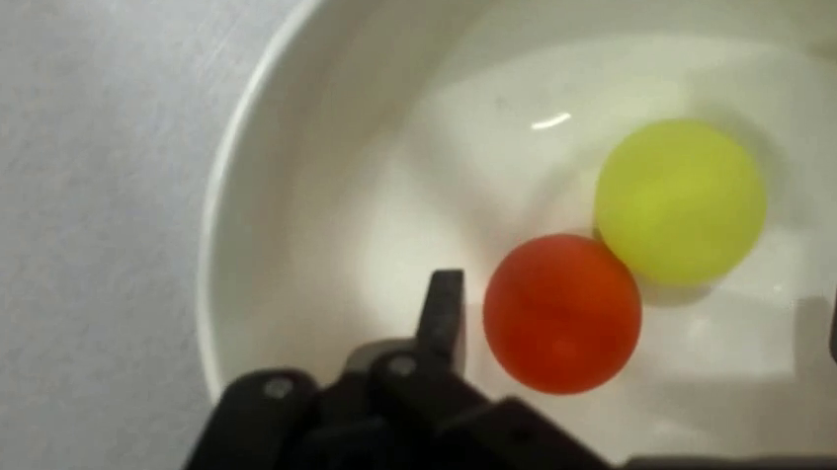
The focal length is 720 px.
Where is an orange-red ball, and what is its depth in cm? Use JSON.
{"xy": [560, 314], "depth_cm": 17.0}
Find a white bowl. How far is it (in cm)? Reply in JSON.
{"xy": [317, 34], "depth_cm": 13.4}
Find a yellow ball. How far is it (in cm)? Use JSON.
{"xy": [682, 202], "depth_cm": 16.3}
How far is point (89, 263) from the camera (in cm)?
22.2
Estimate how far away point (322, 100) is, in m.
0.15
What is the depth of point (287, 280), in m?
0.16
